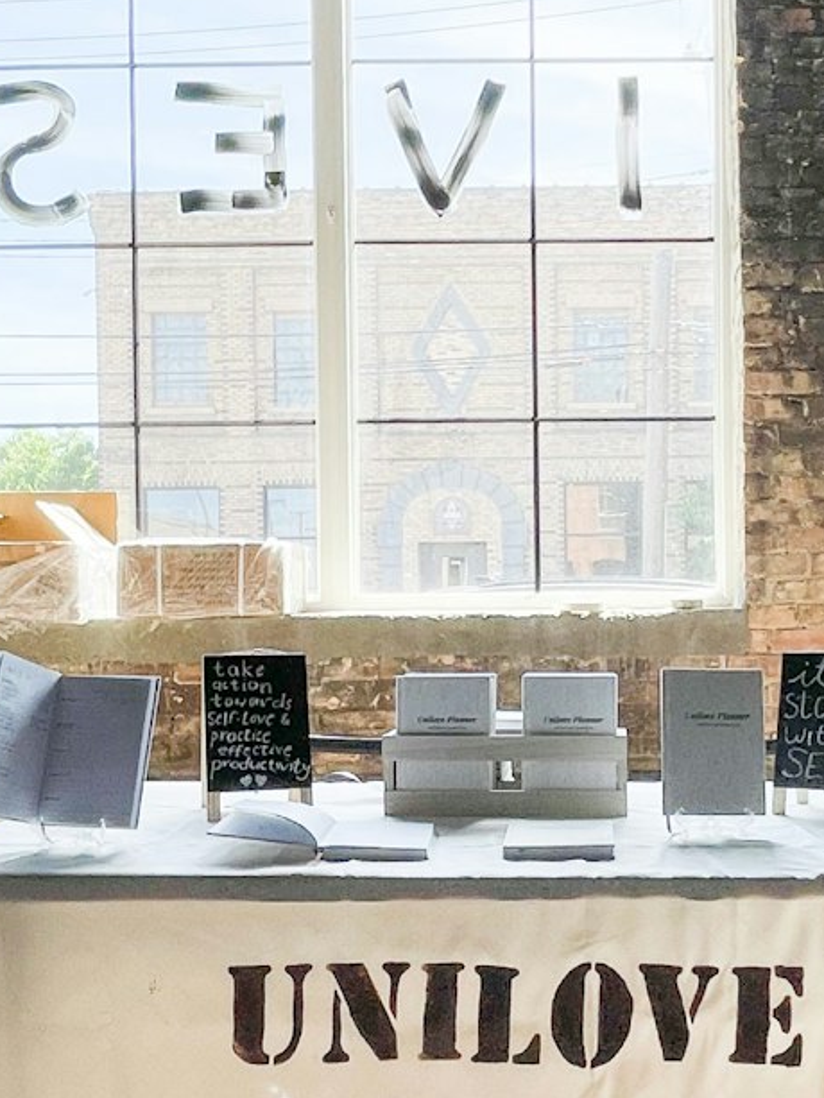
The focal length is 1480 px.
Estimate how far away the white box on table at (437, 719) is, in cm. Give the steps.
Opposite edges: (442, 672), (442, 788)
Real size ~ 19.1 cm
Apparent size = 788 - 672 = 116 px
Distance from the camera = focal length * real size / apparent size = 1480 * 19.1 / 116 = 243.7 cm
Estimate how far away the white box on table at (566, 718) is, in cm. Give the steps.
Opposite edges: (572, 672), (572, 787)
Real size ~ 18.8 cm
Apparent size = 787 - 672 = 115 px
Distance from the camera = focal length * real size / apparent size = 1480 * 18.8 / 115 = 241.9 cm
